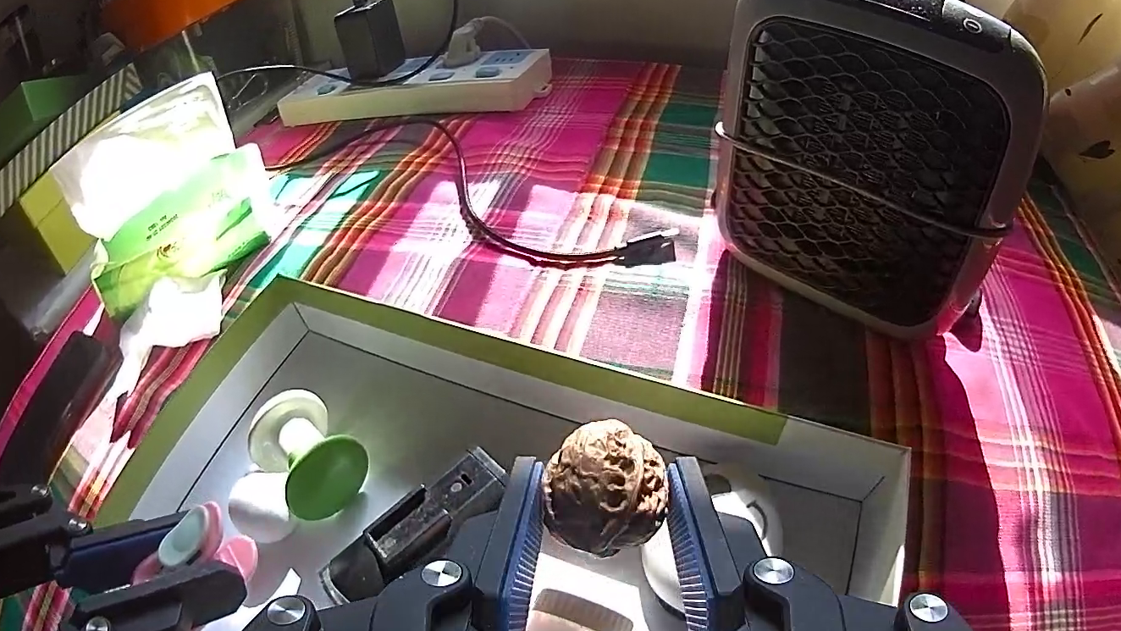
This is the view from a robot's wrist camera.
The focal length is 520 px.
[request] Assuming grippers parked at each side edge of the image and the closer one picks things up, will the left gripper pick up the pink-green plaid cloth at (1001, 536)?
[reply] no
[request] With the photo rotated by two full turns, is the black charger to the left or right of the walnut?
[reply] left
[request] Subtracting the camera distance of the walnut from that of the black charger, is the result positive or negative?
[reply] positive
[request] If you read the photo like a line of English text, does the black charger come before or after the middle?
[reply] before
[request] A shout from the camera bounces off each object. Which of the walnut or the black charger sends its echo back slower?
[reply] the black charger
